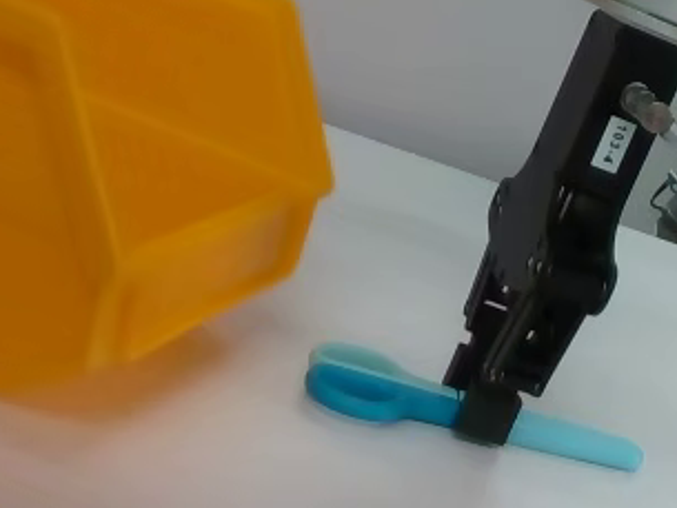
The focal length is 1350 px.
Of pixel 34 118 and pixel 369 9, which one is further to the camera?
pixel 369 9

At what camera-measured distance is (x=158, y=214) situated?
0.50 metres

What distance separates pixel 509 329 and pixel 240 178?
0.374 feet

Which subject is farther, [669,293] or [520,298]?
[669,293]

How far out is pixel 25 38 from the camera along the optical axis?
1.179 ft

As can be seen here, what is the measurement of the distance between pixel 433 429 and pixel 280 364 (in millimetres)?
59

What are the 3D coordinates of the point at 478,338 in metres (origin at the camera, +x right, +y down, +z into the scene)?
(0.047, 0.029, 0.460)

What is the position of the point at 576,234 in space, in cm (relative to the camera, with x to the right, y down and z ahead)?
(7.5, -0.6, 42.3)

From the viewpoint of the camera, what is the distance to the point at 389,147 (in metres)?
0.78

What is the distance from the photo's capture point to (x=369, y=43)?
2.647 feet

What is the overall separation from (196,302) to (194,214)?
7.8cm

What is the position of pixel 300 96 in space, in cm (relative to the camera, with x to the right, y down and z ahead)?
(-1.3, -5.6, 47.7)

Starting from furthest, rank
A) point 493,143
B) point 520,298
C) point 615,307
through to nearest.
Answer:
point 493,143
point 615,307
point 520,298

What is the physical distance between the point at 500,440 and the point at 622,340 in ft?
0.47

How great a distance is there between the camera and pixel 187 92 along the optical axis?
490 mm

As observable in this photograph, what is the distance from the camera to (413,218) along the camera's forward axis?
2.194 feet

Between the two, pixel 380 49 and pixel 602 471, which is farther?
pixel 380 49

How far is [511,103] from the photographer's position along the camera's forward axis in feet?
2.63

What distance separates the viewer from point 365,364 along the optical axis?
0.48 meters

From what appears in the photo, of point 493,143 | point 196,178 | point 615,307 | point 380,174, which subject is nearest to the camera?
point 196,178

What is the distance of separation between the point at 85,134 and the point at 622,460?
22.3cm

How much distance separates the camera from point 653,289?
663mm
